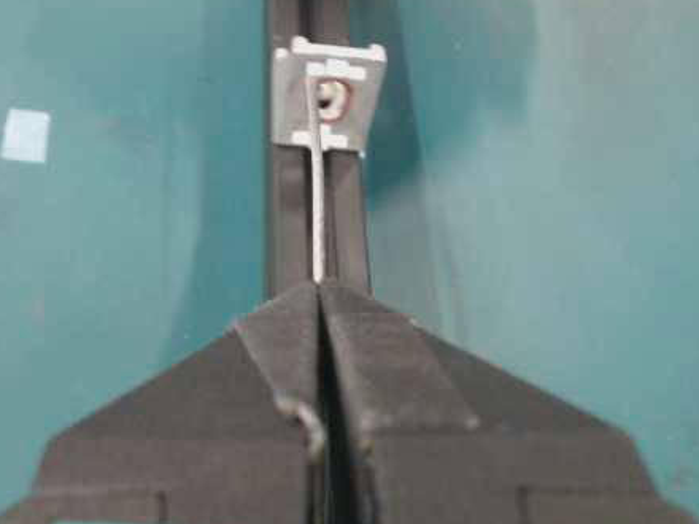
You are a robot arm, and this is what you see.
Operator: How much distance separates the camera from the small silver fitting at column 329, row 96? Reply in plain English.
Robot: I'd estimate 216 millimeters.
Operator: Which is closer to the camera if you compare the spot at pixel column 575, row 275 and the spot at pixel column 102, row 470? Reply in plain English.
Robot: The spot at pixel column 102, row 470, it seems.
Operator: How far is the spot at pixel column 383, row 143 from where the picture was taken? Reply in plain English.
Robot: Roughly 286 millimeters.
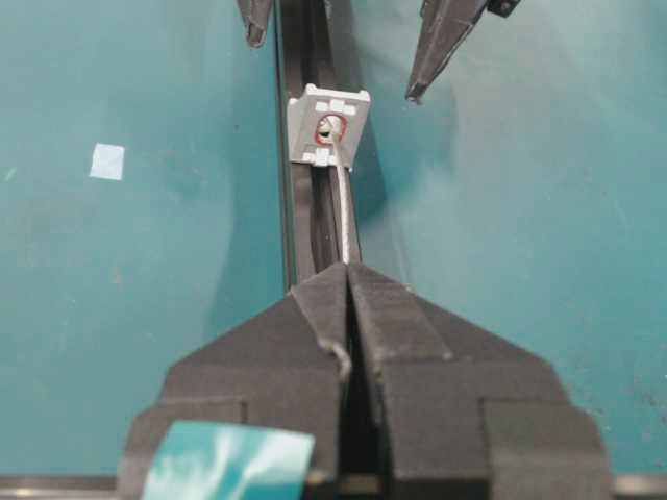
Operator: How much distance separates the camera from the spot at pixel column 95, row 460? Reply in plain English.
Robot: I'd estimate 178 millimeters.
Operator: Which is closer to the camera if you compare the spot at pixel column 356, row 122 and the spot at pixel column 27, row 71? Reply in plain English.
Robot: The spot at pixel column 356, row 122, it seems.
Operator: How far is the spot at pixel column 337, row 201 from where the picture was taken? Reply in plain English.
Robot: Roughly 204 millimeters.
